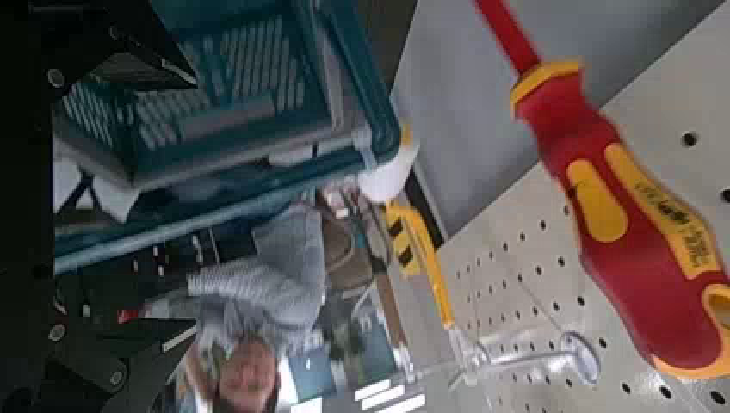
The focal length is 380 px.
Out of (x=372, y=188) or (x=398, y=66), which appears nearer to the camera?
(x=372, y=188)

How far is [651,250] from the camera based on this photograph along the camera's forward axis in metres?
0.096

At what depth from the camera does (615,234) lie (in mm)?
102

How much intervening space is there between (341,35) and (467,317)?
0.366m

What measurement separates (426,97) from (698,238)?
406 mm

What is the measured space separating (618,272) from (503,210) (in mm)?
221

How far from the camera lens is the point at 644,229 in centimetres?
9.8

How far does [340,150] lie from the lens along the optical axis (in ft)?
0.546

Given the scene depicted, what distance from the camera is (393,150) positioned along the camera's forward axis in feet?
0.543

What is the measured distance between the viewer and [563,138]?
0.116 m

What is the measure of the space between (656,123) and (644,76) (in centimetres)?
2.3

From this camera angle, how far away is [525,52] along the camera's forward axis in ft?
0.430

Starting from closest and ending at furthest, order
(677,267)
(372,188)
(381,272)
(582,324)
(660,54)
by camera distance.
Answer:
(677,267), (660,54), (582,324), (372,188), (381,272)

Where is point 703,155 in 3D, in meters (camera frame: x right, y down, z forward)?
(0.147, -0.024, 0.163)

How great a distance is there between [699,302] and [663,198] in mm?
27

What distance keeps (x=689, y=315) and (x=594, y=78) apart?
0.626 feet

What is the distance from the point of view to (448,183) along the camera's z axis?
46.7 cm

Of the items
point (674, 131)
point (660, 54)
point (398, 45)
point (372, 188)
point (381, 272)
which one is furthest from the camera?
point (398, 45)

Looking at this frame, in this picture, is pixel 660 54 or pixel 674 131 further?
pixel 660 54

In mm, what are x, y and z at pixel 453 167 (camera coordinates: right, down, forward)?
(103, -51, 445)

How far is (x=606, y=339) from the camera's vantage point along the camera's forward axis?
0.794ft

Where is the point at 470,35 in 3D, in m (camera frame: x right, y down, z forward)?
(0.097, -0.165, 0.347)

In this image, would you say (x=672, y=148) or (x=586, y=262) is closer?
(x=586, y=262)
